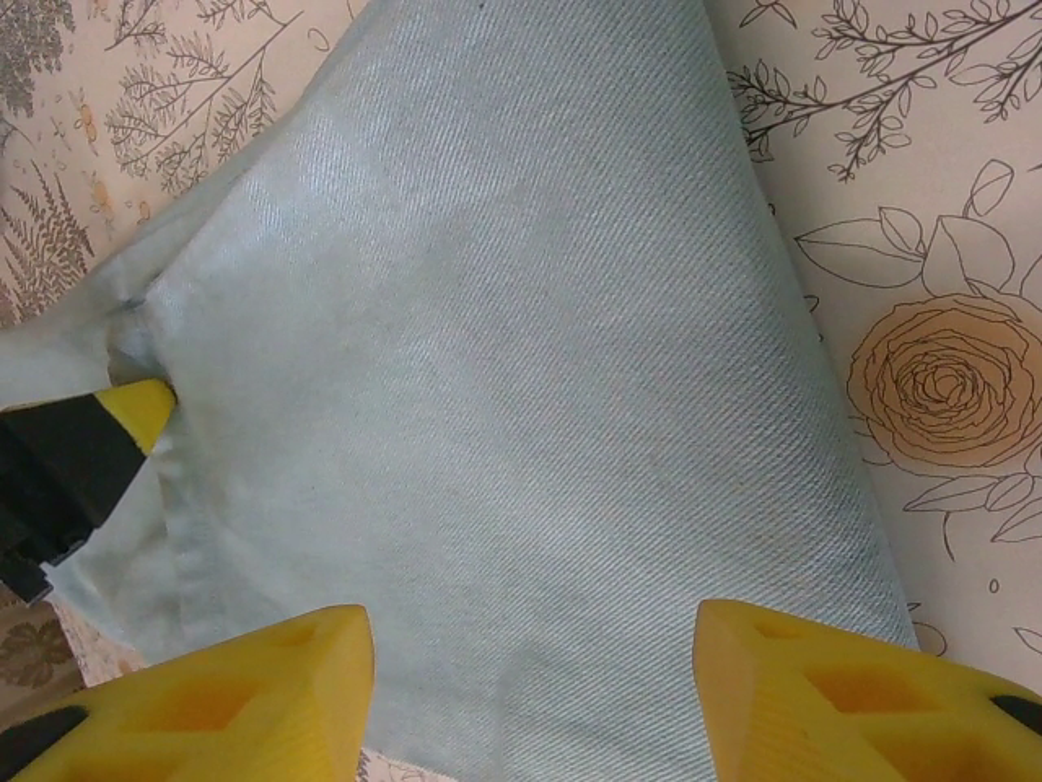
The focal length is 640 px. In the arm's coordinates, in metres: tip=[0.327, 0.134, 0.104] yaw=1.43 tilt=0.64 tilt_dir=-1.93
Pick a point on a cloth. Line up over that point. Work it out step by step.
Cloth: at (521, 325)
Going straight down, the gripper lands at: (713, 462)
Error right in the picture ≈ -0.053 m
Error up in the picture ≈ 0.028 m
Picture right, in the arm's axes = (cos(yaw), sin(yaw)) = (cos(1.43), sin(1.43)) = (0.140, 0.990)
Picture up, in the arm's axes = (-sin(yaw), cos(yaw)) = (-0.990, 0.140)
Move = error right × picture right + error up × picture up = -0.053 × (0.140, 0.990) + 0.028 × (-0.990, 0.140) = (-0.035, -0.049) m
Target = tip + move = (0.327, 0.134) + (-0.035, -0.049) = (0.292, 0.085) m
Length of the move = √((-0.035)² + (-0.049)²) = 0.060 m
Lined up to begin with (within 0.02 m)? 0.060 ≥ 0.02, so no
